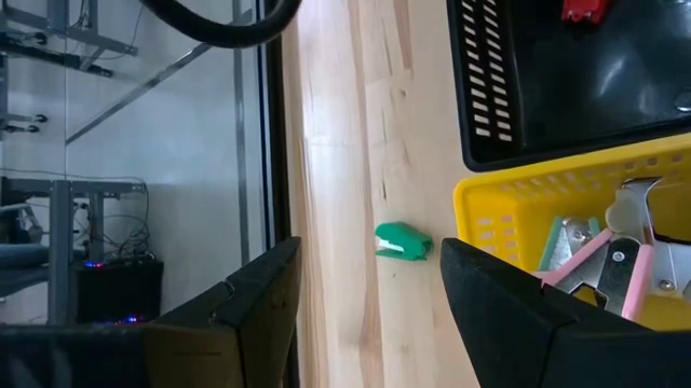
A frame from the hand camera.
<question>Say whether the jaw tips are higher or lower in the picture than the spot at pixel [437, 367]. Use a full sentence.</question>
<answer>The jaw tips are higher in the picture.</answer>
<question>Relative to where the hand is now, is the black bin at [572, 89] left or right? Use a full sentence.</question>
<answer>For alignment with the black bin at [572, 89], the direction of travel is right.</answer>
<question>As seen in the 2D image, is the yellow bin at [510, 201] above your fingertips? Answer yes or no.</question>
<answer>Yes.</answer>
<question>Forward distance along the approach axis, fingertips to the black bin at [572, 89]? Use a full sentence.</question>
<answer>The along-axis distance from the fingertips to the black bin at [572, 89] works out to 99 millimeters.</answer>
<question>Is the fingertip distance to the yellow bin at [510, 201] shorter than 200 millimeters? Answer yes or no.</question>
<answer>Yes.</answer>
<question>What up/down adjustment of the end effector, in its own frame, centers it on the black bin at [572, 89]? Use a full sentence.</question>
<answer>Aligning the fingers with the black bin at [572, 89], as seen in the wrist camera, takes a vertical move of 46 millimeters up.</answer>
